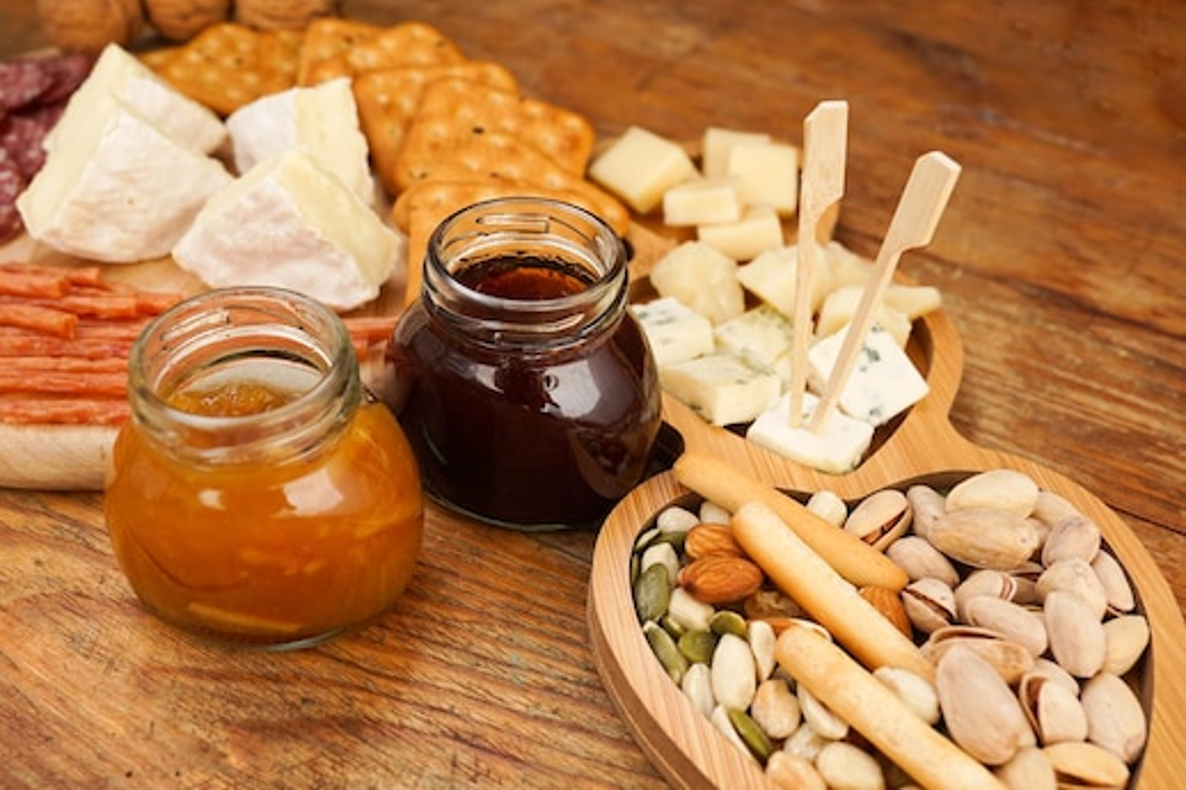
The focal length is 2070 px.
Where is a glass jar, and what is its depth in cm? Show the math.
Position in the image: (262, 472)
Endpoints: (207, 294), (307, 642)
Apparent size = sqrt((307 - 207)**2 + (642 - 294)**2) = 362 px
Actual size ~ 7.9 cm
Depth = focal length * actual size / apparent size = 2070 * 7.9 / 362 = 45.2 cm
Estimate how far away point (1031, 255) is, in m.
0.606
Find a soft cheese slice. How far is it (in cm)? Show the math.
Position in the image: (291, 234)
Endpoints: (195, 223), (399, 250)
Apparent size = sqrt((399 - 195)**2 + (250 - 223)**2) = 206 px
Actual size ~ 5.5 cm
Depth = focal length * actual size / apparent size = 2070 * 5.5 / 206 = 55.3 cm
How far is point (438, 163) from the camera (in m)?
0.587
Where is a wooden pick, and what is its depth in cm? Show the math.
Position in the image: (807, 227)
Endpoints: (791, 424), (829, 101)
Apparent size = sqrt((829 - 791)**2 + (424 - 101)**2) = 325 px
Actual size ~ 7.3 cm
Depth = focal length * actual size / apparent size = 2070 * 7.3 / 325 = 46.5 cm
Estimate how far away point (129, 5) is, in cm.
64.6
